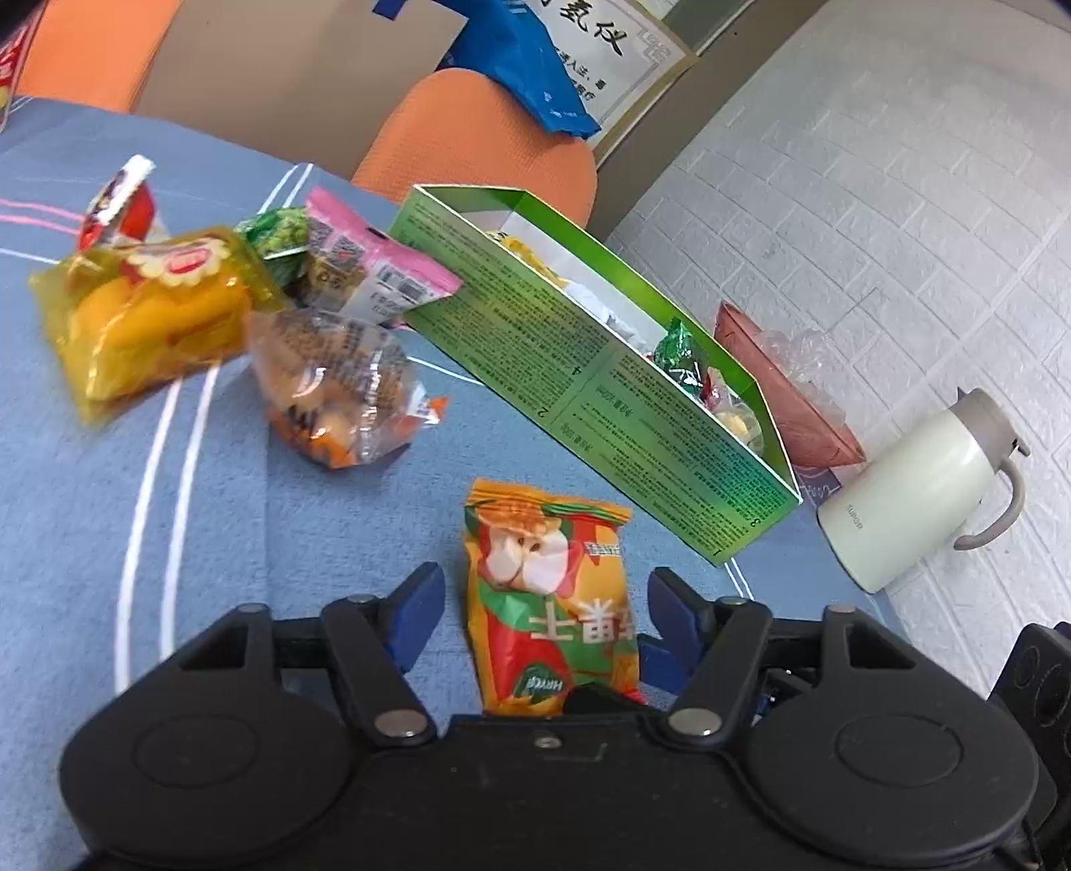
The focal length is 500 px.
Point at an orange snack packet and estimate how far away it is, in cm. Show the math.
Pixel: (549, 597)
Opposite edges: (465, 601), (628, 589)
Apparent span = sqrt((628 - 465)**2 + (601 - 589)**2) = 163 px
Real span ~ 5.0 cm
Depth = focal length * real span / apparent span = 500 * 5.0 / 163 = 15.3 cm
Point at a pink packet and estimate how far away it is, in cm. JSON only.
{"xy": [375, 275], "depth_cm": 19.4}
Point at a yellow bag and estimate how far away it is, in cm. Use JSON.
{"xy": [148, 315], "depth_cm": 11.0}
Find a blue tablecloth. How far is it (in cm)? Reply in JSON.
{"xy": [201, 523], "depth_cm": 11.9}
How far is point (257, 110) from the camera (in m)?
0.46
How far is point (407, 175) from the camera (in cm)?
54.8
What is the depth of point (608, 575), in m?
0.15
